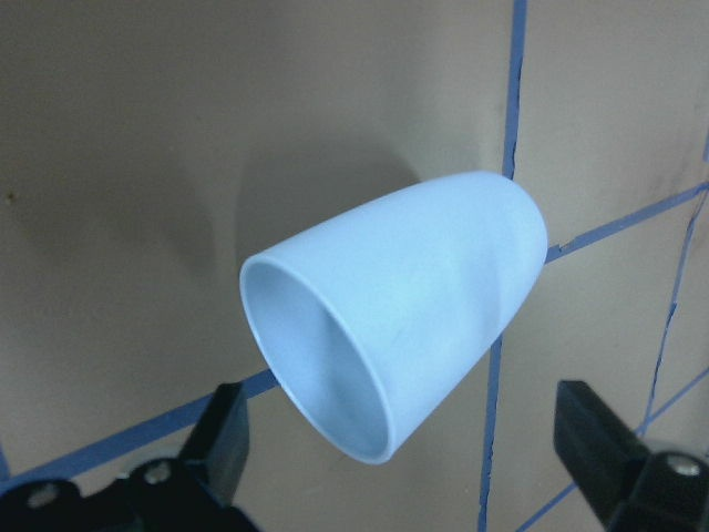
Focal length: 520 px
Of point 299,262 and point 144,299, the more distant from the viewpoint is point 144,299.
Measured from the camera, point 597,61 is 0.287 m away.
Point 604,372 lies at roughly 0.418 m from the camera.
